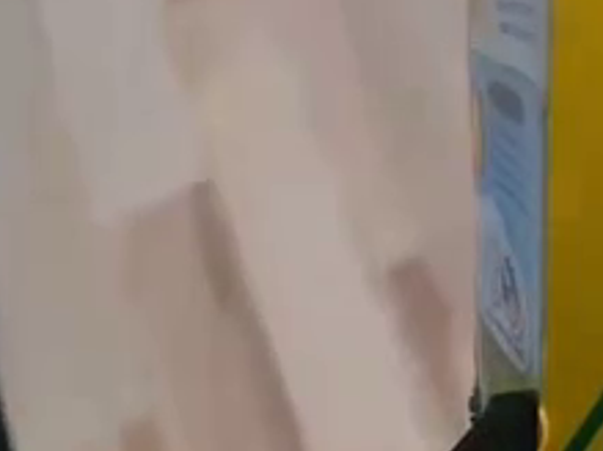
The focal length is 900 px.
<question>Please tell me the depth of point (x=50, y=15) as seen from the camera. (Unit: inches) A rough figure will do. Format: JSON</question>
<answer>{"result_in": 15}</answer>
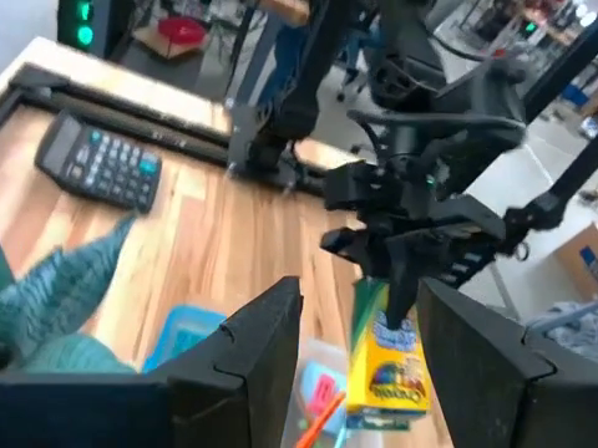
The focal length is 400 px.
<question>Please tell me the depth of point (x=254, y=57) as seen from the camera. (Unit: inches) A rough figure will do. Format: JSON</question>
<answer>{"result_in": 61}</answer>
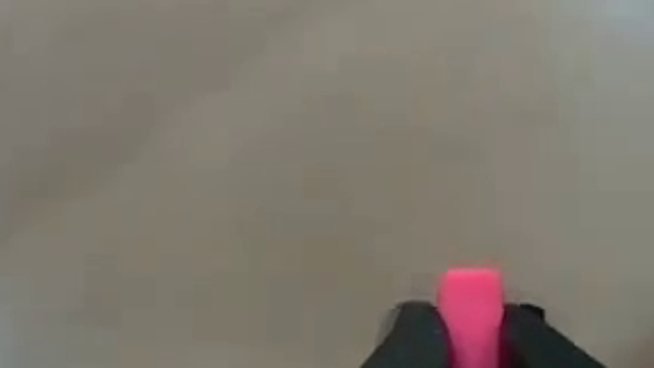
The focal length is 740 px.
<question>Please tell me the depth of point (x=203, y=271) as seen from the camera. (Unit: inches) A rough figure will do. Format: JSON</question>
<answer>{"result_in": 4}</answer>
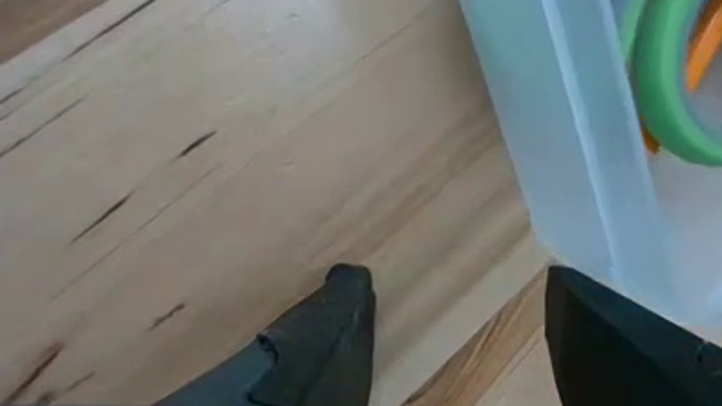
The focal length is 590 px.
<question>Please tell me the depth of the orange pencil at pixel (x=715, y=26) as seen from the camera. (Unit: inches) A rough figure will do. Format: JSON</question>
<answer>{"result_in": 5}</answer>
